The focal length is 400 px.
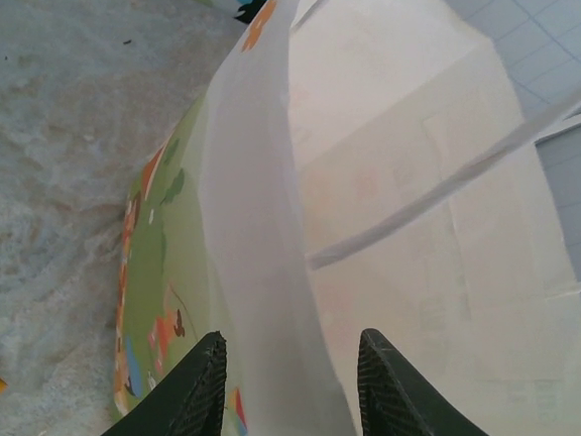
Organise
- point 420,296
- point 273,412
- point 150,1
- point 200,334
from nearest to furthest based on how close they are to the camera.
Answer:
point 273,412
point 200,334
point 420,296
point 150,1

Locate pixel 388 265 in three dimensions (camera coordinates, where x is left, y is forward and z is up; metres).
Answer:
(-0.064, 0.260, -0.031)

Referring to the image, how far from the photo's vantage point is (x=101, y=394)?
0.939 feet

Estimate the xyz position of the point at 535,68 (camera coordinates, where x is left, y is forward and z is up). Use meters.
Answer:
(-0.396, 0.634, 0.242)

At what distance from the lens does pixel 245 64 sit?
140mm

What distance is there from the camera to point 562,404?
15.7 cm

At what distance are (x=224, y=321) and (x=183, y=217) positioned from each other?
5.4cm

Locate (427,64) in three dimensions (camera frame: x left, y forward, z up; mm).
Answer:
(-75, 217, 85)

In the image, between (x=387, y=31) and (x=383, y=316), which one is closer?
(x=387, y=31)

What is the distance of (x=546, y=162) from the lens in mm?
798

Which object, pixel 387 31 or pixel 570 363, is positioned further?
pixel 387 31

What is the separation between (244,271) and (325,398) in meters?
0.043

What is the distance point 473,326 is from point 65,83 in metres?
0.365

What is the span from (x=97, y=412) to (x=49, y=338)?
2.47 inches

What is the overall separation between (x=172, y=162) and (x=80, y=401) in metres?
0.202

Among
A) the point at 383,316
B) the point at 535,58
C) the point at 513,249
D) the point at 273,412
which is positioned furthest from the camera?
the point at 535,58

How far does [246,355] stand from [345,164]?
0.198m

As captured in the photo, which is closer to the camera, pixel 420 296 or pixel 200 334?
pixel 200 334

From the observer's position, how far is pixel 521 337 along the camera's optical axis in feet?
0.593

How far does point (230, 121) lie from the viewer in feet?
0.447

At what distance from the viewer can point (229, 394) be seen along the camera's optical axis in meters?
0.128

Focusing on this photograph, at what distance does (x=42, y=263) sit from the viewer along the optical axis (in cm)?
29.0

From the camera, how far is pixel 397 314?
0.811 feet
